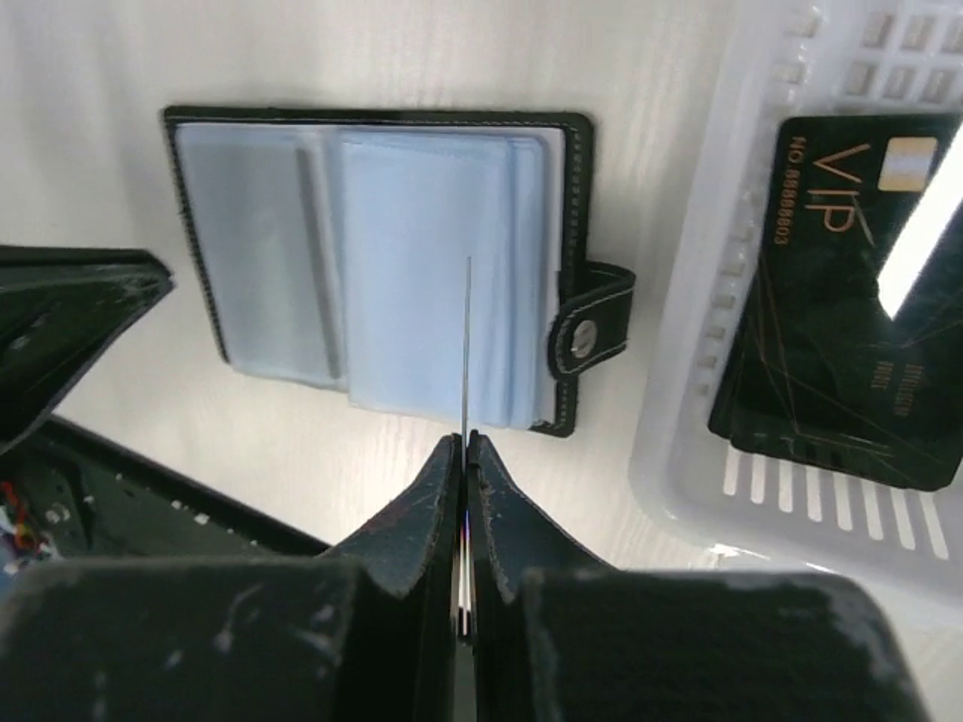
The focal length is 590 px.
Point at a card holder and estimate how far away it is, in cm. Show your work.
Location: (339, 221)
Edges: (395, 411), (400, 112)
Apparent size = √((400 - 395)² + (411 - 112)²) = 299 px
True size ≈ 10.2 cm
Depth = focal length × true size / apparent size = 590 × 10.2 / 299 = 20.1 cm
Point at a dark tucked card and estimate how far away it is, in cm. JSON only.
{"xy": [844, 382], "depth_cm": 15.1}
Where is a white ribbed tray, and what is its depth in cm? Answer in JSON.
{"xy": [828, 56], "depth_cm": 13.0}
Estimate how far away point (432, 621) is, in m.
0.046
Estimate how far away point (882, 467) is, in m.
0.157
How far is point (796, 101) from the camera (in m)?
0.136
